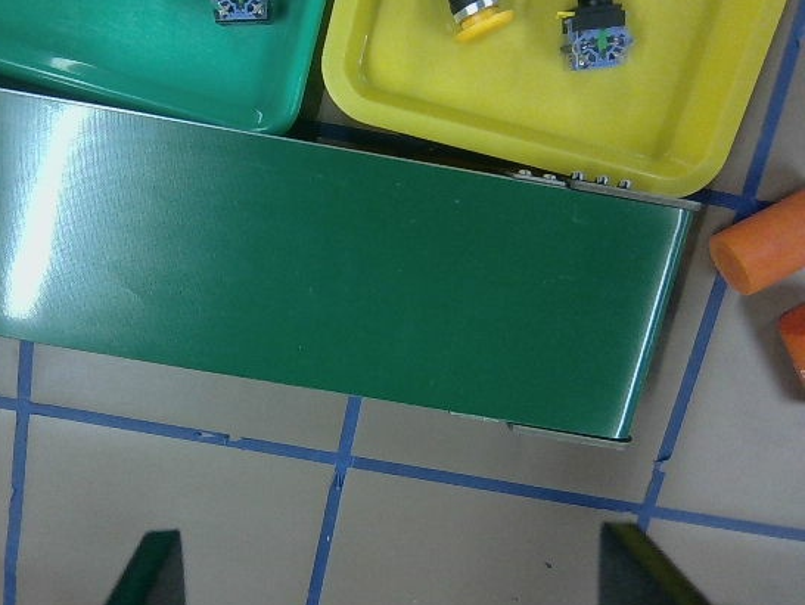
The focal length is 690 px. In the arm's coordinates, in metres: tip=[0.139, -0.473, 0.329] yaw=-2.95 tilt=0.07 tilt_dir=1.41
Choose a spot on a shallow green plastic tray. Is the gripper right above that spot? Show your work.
Shallow green plastic tray: pixel (70, 15)
Where the gripper would land: (367, 313)
Error right in the picture ≈ -0.191 m
Error up in the picture ≈ 0.190 m
Picture right, in the arm's axes = (cos(yaw), sin(yaw)) = (cos(-2.95), sin(-2.95)) = (-0.982, -0.190)
Picture up, in the arm's axes = (-sin(yaw), cos(yaw)) = (0.190, -0.982)
Move = error right · picture right + error up · picture up = -0.191 · (-0.982, -0.190) + 0.190 · (0.190, -0.982) = (0.224, -0.150) m
New position = tip + move = (0.139, -0.473) + (0.224, -0.150) = (0.363, -0.623) m
Length of the move = √(0.224² + (-0.150)²) = 0.270 m
Lined up (within 0.02 m)? 0.270 ≥ 0.02, so no
